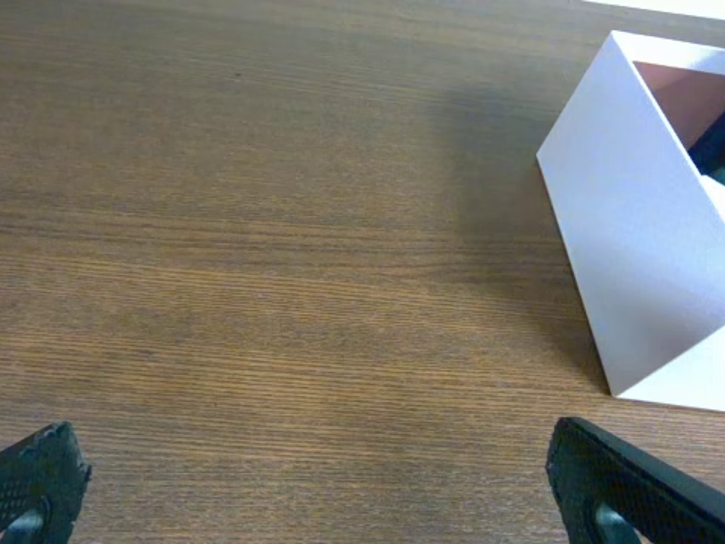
true distance pixel (115, 176) to pixel (349, 390) - 189 mm
pixel (644, 280) depth estimate - 242 mm
pixel (115, 176) compared to pixel (349, 390), nearer - pixel (349, 390)
lens-to-pixel (160, 219) distance - 269 mm
pixel (331, 363) depth - 236 mm
pixel (524, 523)-pixel (613, 475) closer to camera - pixel (613, 475)
line length pixel (160, 219) to pixel (331, 363) - 128 mm
